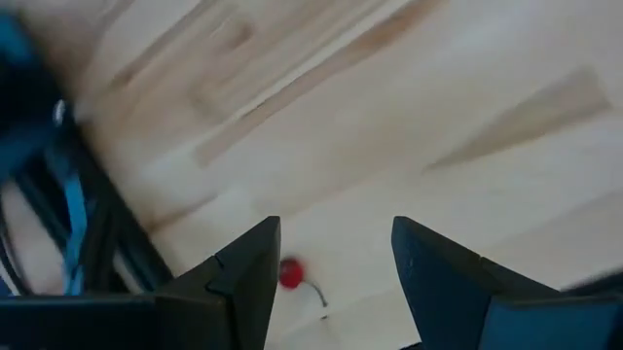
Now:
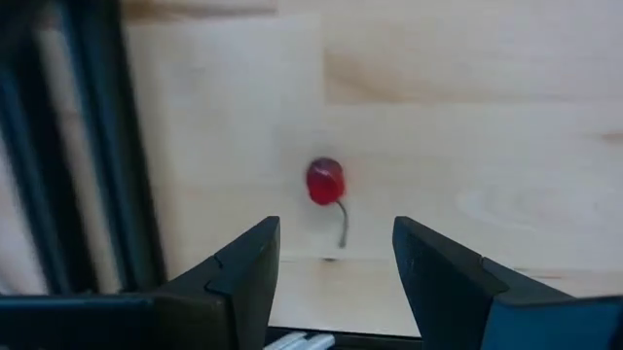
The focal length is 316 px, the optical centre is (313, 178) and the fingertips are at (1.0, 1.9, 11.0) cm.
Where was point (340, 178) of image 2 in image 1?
[296, 270]
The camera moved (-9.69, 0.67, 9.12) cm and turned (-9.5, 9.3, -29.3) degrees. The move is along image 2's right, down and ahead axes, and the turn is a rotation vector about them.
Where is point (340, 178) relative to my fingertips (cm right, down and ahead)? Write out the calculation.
In image 1: (296, 270)
Lens distortion: small
With the camera's turn undone = (296, 270) rotated by (9.5, -9.3, 29.3) degrees = (217, 187)
Shift in x = 217 − 340 = -123 px
Pixels from centre = 217 − 313 = -96 px
Depth = (focal length × move right − pixels from centre × move ahead) / shift = (316 × (-9.69) − (-96) × 9.12) / (-123) = (-3062.04 − (-875.52)) / (-123) = -2186.52 / (-123) = 17.8 cm
Right of the camera = (x − centre x) × depth / focal length = (340 − 313) × 17.8 / 316 = 1.5 cm
Down from the camera = (y − centre y) × depth / focal length = (178 − 178) × 17.8 / 316 = 0.0 cm
From the fingertips = (right, down, depth) − fingertips = (1.5, 0.0, 17.8) − (1.0, 1.9, 11.0) = (0.5, -1.9, 6.8) cm
If I closed now, would that point be between the fingertips? no
